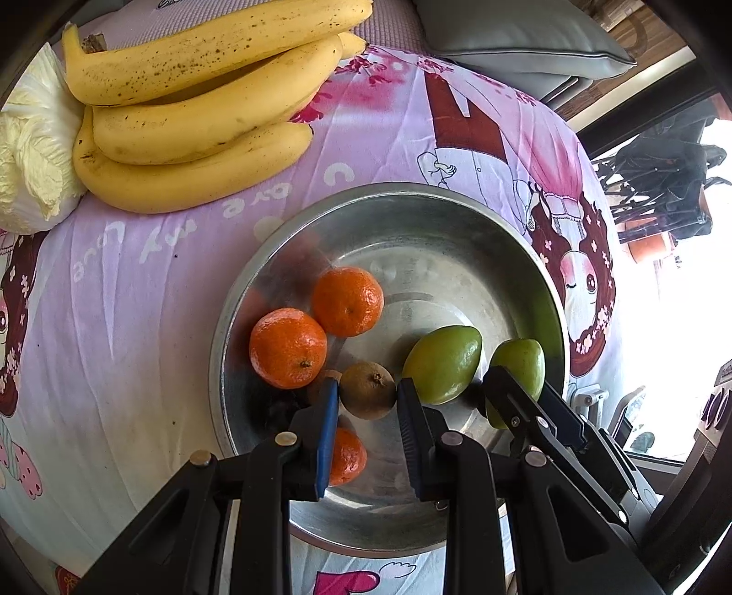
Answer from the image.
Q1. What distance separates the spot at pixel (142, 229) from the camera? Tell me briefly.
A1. Depth: 133 mm.

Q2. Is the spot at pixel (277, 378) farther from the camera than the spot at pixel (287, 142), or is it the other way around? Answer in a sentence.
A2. I'd go with the spot at pixel (287, 142).

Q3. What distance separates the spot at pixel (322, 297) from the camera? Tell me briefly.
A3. Approximately 135 mm.

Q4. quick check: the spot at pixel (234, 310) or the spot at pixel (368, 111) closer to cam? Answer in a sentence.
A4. The spot at pixel (234, 310) is in front.

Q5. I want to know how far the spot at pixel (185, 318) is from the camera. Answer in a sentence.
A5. The spot at pixel (185, 318) sits about 138 mm away.

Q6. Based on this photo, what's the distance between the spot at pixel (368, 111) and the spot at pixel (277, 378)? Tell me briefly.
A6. Around 203 mm, point to point.

